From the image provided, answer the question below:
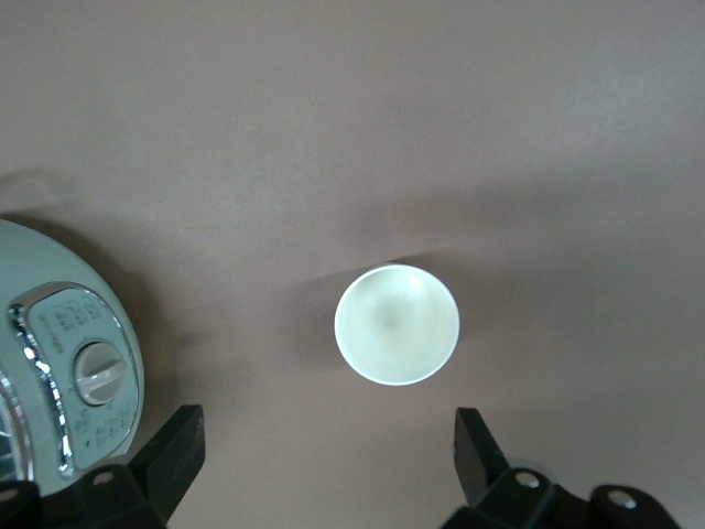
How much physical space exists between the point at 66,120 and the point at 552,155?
0.38 metres

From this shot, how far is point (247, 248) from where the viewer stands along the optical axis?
34.3 centimetres

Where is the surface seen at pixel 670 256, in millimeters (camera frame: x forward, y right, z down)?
(335, 249, -10)

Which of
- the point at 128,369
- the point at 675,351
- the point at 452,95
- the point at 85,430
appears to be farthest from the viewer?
the point at 675,351

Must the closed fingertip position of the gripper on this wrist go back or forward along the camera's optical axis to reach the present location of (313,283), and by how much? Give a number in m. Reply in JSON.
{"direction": "forward", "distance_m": 0.182}

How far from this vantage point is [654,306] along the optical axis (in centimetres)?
34.1

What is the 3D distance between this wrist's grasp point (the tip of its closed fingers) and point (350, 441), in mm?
220

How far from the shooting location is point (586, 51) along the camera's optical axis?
31.3 cm

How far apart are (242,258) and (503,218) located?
210 millimetres

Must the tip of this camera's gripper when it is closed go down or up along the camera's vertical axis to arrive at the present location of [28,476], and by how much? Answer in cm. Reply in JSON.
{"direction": "down", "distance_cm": 5.3}

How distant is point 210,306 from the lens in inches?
13.84

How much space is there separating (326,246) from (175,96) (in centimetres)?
16.3

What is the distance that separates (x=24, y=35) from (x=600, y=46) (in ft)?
1.42

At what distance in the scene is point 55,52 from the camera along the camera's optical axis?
12.74 inches

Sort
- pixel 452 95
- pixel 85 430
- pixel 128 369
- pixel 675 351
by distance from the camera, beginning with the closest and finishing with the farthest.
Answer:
pixel 85 430
pixel 128 369
pixel 452 95
pixel 675 351

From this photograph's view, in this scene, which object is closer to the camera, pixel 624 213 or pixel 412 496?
pixel 624 213

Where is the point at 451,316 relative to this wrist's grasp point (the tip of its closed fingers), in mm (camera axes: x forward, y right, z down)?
(107, 71, -32)

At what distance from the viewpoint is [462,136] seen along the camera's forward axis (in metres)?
0.33

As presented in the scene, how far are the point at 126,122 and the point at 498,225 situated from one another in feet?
0.99

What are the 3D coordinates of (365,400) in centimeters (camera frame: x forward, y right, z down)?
(36.0, 0.8, 11.1)

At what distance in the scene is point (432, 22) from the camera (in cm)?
31.3

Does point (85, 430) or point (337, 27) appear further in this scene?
point (337, 27)

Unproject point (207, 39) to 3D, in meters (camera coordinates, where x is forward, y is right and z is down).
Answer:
(0.319, -0.112, -0.173)

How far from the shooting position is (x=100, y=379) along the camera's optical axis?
268 mm

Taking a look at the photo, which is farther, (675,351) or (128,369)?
(675,351)

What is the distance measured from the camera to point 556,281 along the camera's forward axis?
1.116ft

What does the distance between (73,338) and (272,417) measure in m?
0.17
